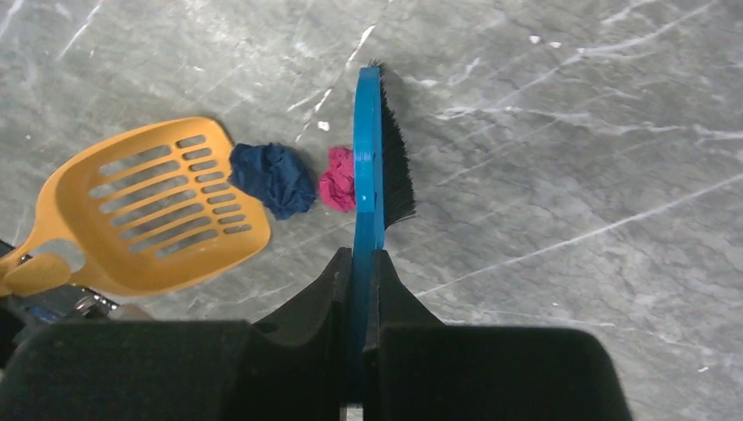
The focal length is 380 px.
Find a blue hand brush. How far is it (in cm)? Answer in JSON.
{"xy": [375, 131], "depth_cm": 15.6}
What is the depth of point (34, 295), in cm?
21.9
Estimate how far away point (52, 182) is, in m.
0.207
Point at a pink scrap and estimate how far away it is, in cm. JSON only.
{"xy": [336, 180], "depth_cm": 22.8}
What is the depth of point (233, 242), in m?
0.272
